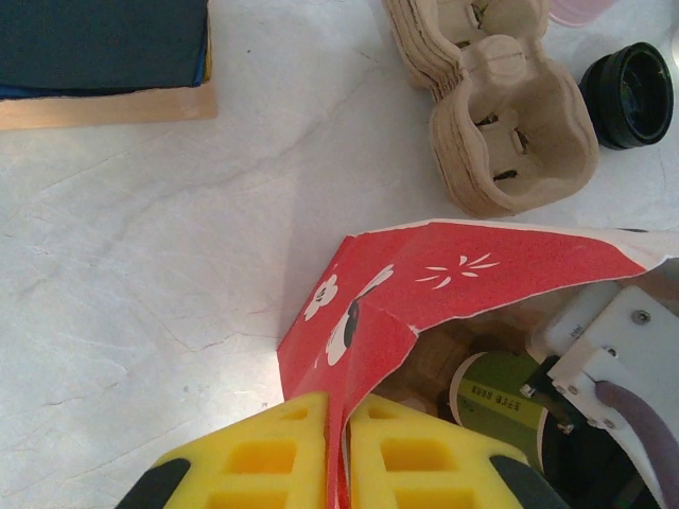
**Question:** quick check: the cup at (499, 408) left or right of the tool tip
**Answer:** right

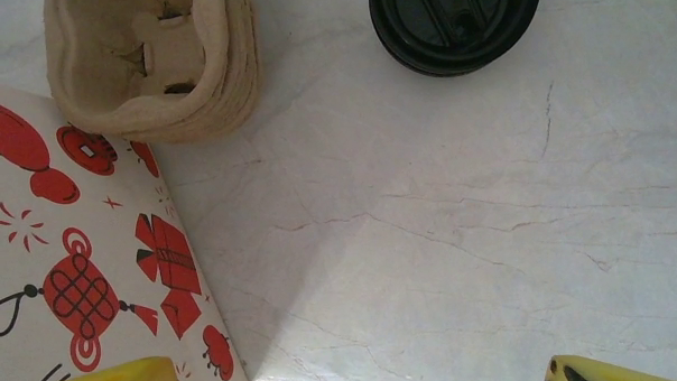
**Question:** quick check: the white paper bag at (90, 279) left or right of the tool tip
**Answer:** left

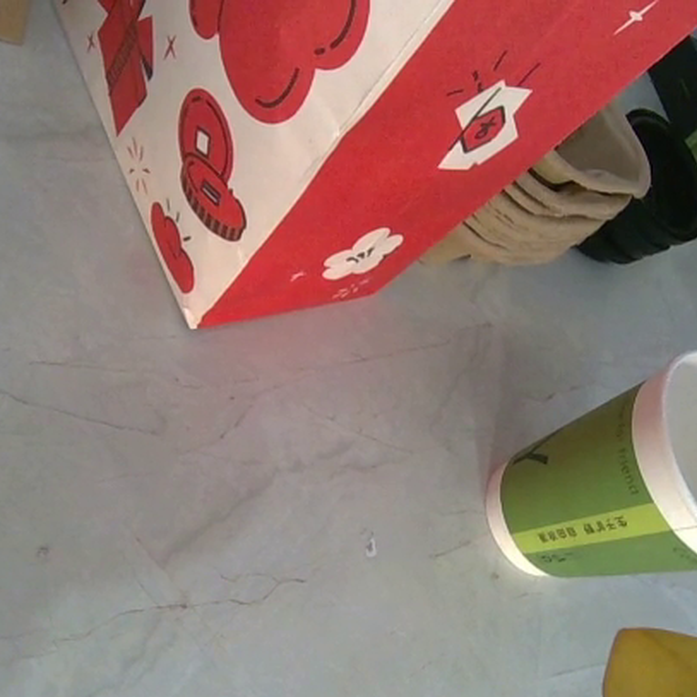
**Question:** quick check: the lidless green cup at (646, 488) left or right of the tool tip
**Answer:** right

